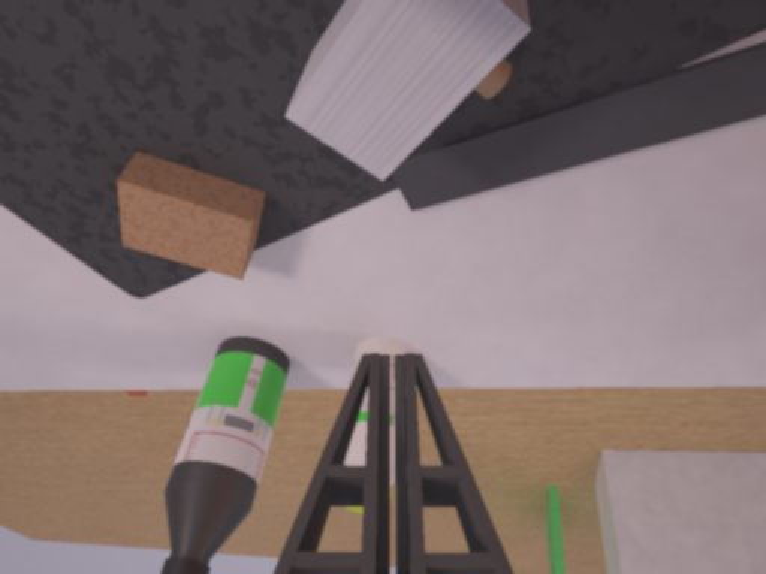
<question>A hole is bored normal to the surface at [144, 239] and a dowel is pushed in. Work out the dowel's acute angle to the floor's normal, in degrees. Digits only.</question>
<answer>0</answer>
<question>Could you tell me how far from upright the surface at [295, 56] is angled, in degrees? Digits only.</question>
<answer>90</answer>
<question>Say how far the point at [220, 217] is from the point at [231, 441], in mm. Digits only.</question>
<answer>167</answer>
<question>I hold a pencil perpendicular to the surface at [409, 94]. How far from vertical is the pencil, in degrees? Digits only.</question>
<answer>0</answer>
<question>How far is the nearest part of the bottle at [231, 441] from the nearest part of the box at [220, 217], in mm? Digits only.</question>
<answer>103</answer>
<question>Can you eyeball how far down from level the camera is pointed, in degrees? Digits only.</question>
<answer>40</answer>
